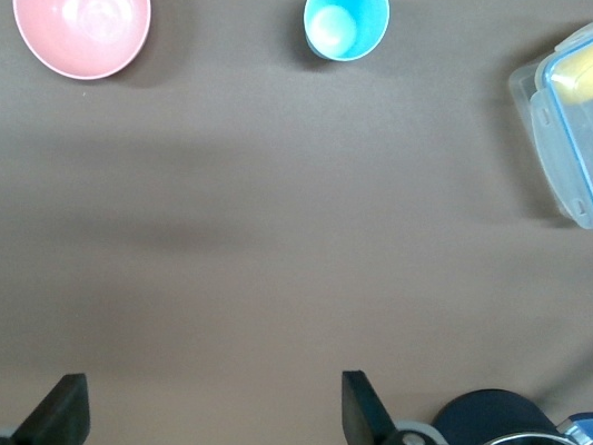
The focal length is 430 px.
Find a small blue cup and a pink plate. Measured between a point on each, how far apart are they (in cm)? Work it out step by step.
Small blue cup: pixel (347, 10), depth ~ 45.2 cm
Pink plate: pixel (80, 2), depth ~ 45.1 cm
Difference across the image ~ 28.2 cm
Depth difference = 45.2 - 45.1 = 0.1 cm
Straight-line distance = sqrt(difference across the image**2 + depth difference**2) = sqrt(28.2**2 + 0.1**2) = 28.2 cm
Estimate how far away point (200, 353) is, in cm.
56.1
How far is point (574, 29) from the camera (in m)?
0.456
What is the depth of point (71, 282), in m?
0.543
